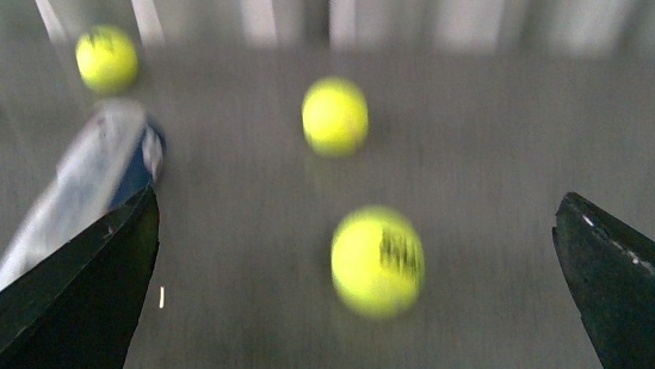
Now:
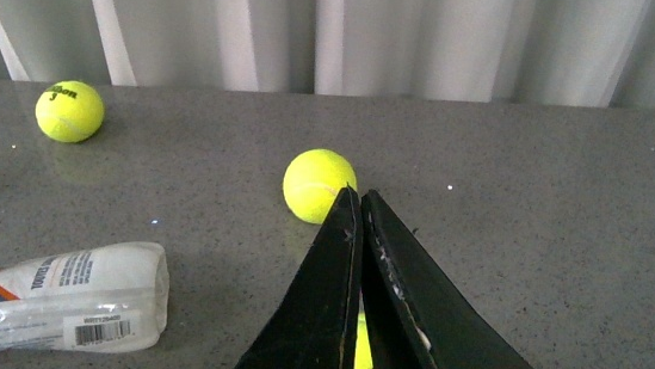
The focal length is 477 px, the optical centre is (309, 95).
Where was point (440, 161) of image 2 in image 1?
[446, 101]
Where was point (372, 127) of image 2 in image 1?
[384, 72]
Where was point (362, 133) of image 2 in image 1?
[374, 77]
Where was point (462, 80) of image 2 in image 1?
[469, 29]
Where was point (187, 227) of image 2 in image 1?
[218, 156]
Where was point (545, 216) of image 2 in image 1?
[540, 148]
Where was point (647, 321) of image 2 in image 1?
hidden
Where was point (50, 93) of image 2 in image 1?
[90, 41]
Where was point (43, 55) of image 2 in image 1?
[77, 8]
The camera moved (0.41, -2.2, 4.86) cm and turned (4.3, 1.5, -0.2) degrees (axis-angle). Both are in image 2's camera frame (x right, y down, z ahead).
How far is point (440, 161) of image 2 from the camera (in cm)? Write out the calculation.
Same point in image 1: (446, 101)
Lens distortion: small
Corrected for the turn = (446, 101) rotated by (-4.3, -1.5, 0.2) degrees = (433, 137)
Parallax in y = 137 - 161 = -24 px
Pixels from centre = 137 - 95 = 42 px
Depth = (focal length · move down - pixels from centre · move ahead) / parallax = (477 · (-2.2) - 42 · 4.86) / (-24) = (-1049.4 - 204.12) / (-24) = -1253.52 / (-24) = 52.2 cm
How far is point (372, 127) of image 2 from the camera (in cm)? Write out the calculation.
Same point in image 1: (384, 72)
Lens distortion: small
Corrected for the turn = (384, 72) rotated by (-4.3, -1.5, 0.2) degrees = (371, 108)
Parallax in y = 108 - 127 = -19 px
Pixels from centre = 108 - 95 = 13 px
Depth = (focal length · move down - pixels from centre · move ahead) / parallax = (477 · (-2.2) - 13 · 4.86) / (-19) = (-1049.4 - 63.18) / (-19) = -1112.58 / (-19) = 58.6 cm
